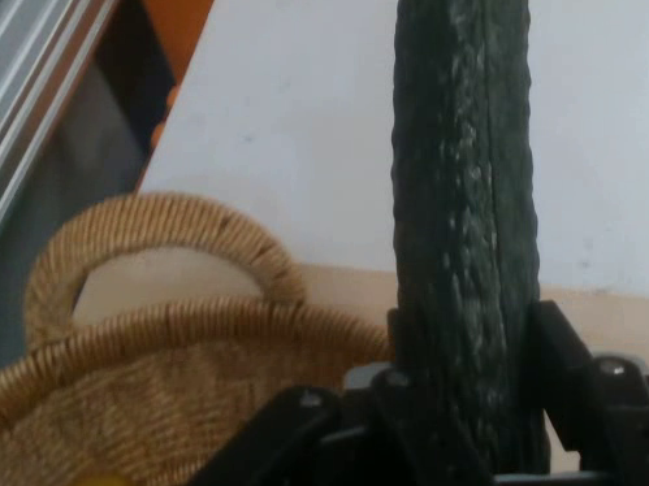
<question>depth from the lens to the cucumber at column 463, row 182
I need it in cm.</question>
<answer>15.7</answer>
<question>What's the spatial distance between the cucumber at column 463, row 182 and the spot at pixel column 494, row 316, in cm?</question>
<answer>2.7</answer>
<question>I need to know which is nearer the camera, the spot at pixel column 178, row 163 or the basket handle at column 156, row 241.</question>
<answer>basket handle at column 156, row 241</answer>
